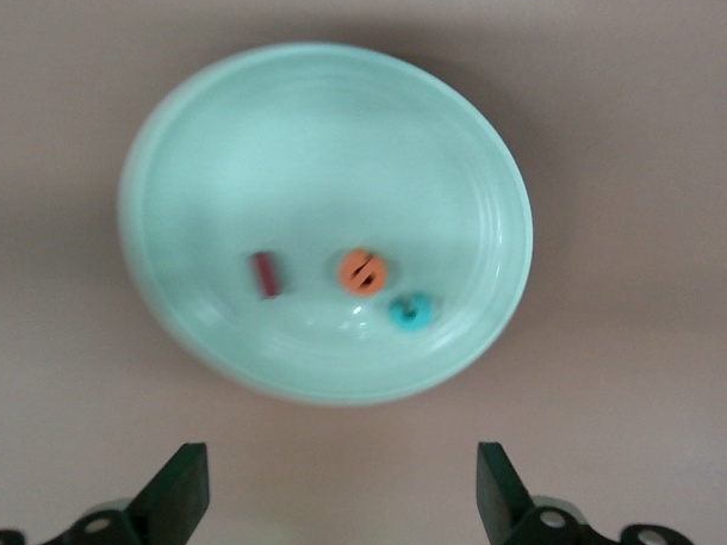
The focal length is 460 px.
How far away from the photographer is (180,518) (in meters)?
0.128

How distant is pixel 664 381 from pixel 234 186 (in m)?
0.288

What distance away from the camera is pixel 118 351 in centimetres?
29.7

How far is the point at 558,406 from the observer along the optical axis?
1.004ft

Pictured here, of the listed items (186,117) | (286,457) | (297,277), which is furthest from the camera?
(286,457)

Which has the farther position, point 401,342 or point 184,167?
point 401,342

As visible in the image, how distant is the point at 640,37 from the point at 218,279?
9.09 inches

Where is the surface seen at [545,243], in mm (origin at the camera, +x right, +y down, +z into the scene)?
(97, -15, 244)

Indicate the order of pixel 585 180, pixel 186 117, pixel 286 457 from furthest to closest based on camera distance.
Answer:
pixel 286 457, pixel 585 180, pixel 186 117

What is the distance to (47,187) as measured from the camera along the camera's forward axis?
0.240 meters

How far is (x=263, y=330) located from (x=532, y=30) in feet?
0.671

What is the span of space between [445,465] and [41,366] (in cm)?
28.9

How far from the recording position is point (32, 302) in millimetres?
279

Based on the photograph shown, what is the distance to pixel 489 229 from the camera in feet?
0.750

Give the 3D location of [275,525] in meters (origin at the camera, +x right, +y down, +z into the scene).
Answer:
(-0.075, 0.218, 0.394)

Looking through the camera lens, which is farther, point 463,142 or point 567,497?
point 567,497

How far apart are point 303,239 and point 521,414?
193 millimetres

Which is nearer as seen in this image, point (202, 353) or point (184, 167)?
point (184, 167)

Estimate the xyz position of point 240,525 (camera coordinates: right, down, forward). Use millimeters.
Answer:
(-107, 219, 396)

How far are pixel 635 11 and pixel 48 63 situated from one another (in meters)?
0.254

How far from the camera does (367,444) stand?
0.334m

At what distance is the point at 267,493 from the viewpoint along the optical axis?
37.0cm

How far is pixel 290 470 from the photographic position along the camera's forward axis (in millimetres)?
354
